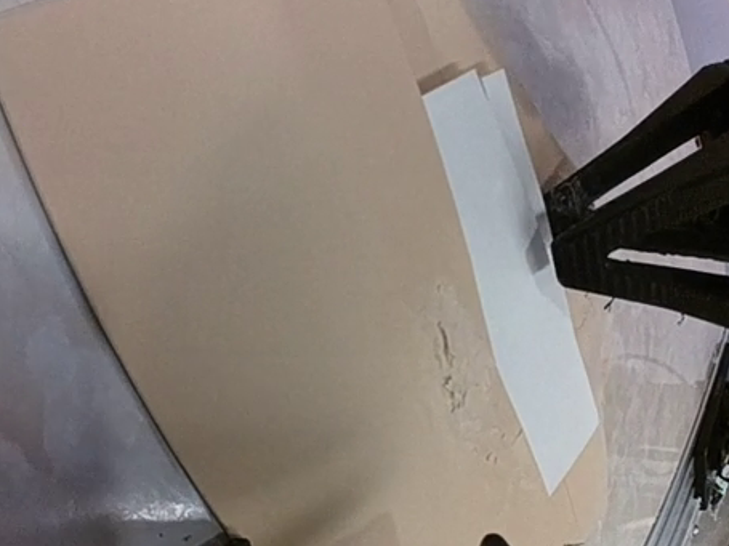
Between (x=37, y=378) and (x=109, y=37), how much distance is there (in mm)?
56

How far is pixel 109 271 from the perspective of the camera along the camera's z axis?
0.269 ft

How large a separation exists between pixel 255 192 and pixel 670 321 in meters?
0.302

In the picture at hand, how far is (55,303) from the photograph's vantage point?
75 mm

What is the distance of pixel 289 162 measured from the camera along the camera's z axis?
10.9 cm

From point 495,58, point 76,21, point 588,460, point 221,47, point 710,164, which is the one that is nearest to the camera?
point 76,21

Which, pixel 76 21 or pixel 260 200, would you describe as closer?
pixel 76 21

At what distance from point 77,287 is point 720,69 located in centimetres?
18.1

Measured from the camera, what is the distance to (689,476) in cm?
36.5

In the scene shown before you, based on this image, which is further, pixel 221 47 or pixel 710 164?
pixel 710 164

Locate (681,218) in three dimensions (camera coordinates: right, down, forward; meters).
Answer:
(0.081, -0.014, 0.129)

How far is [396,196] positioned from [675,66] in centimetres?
42.0

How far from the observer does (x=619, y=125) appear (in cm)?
26.7

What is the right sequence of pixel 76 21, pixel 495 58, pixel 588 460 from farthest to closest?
pixel 588 460 → pixel 495 58 → pixel 76 21

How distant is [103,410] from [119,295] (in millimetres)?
18

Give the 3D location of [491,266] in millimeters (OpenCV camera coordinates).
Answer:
(36, -2, 159)

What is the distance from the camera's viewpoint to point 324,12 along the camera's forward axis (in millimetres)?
119

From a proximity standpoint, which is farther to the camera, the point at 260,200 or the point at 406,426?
the point at 406,426

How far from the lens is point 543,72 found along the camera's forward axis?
0.663 ft

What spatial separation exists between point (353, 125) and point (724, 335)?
21.07 inches

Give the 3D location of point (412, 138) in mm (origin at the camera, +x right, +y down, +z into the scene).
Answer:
(12, -33, 138)

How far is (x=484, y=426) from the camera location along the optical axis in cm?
15.4

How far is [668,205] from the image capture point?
0.129 meters
